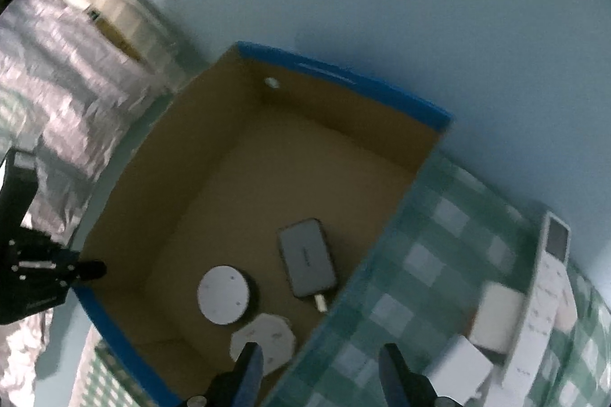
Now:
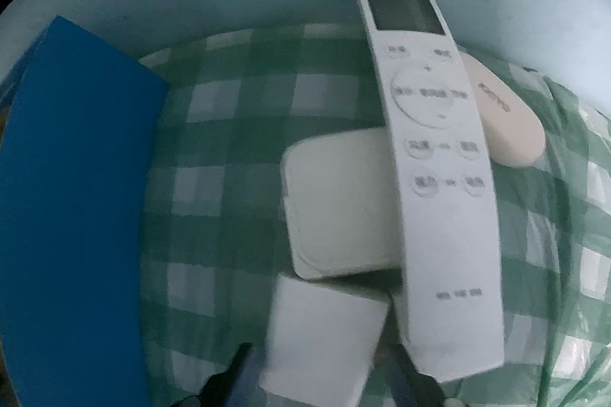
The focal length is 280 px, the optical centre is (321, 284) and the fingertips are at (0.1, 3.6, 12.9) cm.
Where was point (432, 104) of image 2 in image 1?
[546, 297]
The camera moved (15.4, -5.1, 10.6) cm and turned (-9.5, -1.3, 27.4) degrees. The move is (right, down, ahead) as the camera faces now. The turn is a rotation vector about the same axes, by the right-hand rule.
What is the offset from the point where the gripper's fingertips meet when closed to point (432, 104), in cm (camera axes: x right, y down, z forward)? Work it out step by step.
In image 1: (546, 297)
Lens distortion: too large to triangulate
Depth by eye ≈ 8.7 cm
Right of the camera ≈ 4.3 cm
Down from the camera ≈ -7.1 cm
From the fingertips = (right, down, depth) - fingertips = (4.3, -7.1, 8.7) - (0.1, 3.6, 12.9) = (4.2, -10.7, -4.2) cm
Would closing now pinch that exact spot? no
